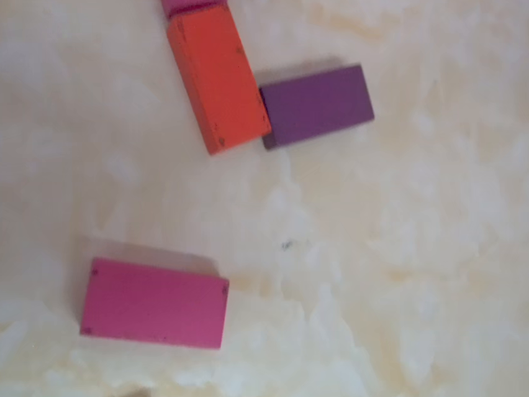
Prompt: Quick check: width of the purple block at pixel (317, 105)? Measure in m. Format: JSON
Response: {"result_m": 0.029}

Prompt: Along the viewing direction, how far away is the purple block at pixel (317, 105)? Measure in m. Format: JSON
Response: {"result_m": 0.210}

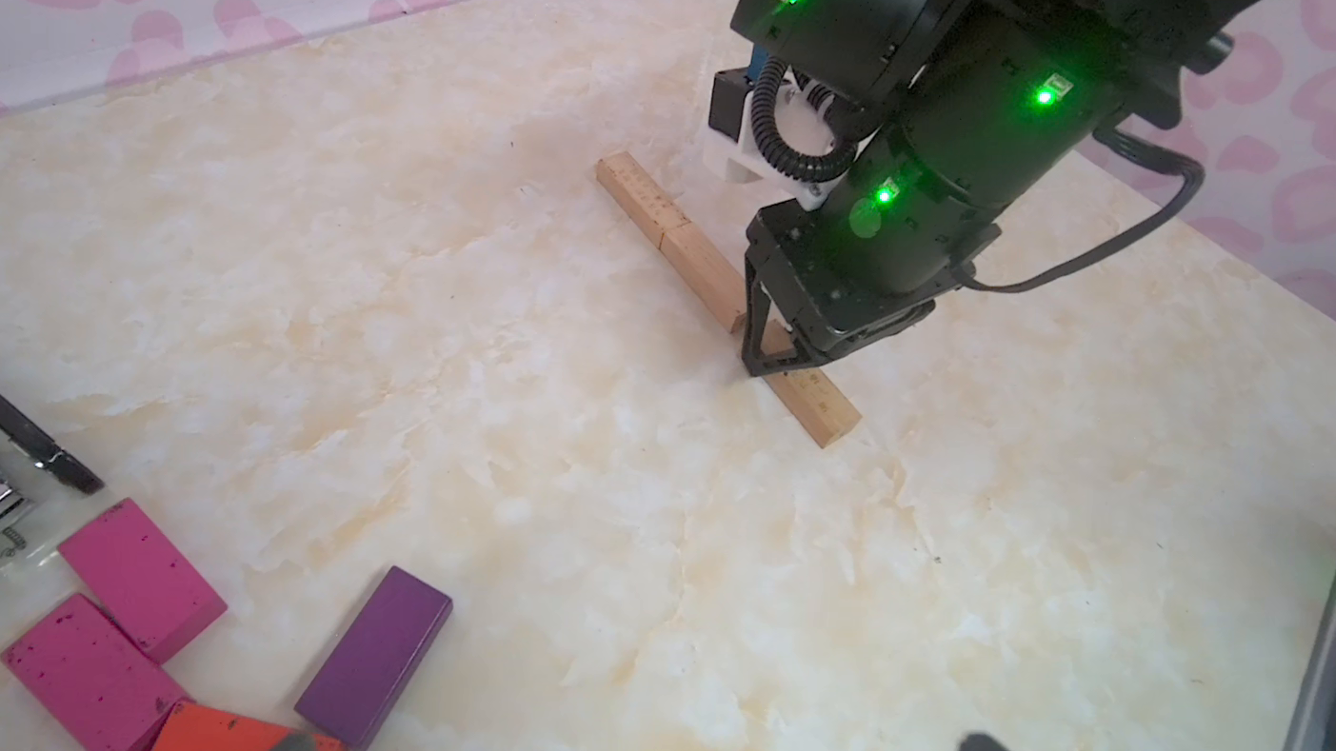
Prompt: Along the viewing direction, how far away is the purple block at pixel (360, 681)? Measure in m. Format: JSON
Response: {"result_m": 0.244}

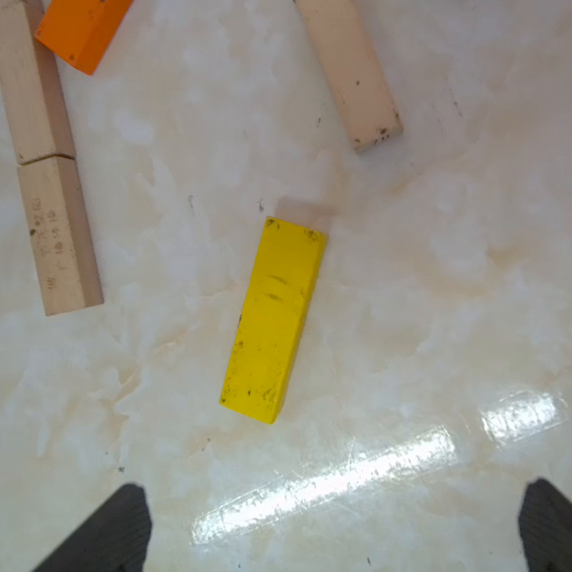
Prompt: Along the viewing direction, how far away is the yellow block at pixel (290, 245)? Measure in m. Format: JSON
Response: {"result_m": 0.207}

